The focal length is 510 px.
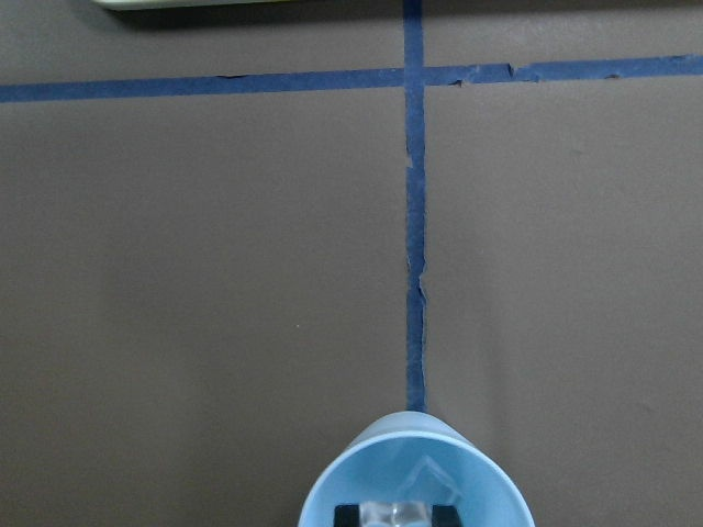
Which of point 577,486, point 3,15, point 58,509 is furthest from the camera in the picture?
point 3,15

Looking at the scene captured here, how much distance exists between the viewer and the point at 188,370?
0.841ft

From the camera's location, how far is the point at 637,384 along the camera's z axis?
0.24 meters

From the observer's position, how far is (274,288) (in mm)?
256

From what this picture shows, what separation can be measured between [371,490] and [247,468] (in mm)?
62

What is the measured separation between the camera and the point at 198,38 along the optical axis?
270 mm

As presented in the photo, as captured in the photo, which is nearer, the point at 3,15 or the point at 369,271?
the point at 369,271

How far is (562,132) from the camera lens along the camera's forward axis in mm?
249

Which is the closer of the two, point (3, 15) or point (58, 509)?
point (58, 509)

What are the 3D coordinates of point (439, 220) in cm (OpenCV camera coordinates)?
(4.3, -2.1, 25.1)

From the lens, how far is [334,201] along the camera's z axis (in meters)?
0.26

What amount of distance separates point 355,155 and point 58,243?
16.3 centimetres

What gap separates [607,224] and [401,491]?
160 millimetres

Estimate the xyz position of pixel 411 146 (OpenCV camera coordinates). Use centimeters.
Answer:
(2.9, -5.8, 25.5)

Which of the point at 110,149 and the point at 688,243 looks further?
the point at 110,149

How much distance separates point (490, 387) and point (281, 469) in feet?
0.36

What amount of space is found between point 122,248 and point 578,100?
0.24m

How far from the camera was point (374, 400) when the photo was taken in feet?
0.81

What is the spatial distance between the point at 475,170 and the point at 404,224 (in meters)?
0.04

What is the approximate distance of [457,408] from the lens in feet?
0.80

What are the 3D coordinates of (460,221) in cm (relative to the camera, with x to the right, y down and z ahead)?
(5.3, -2.0, 25.0)

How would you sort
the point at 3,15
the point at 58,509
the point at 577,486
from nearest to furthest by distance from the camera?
the point at 577,486
the point at 58,509
the point at 3,15

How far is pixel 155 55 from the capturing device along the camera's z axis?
0.27 meters
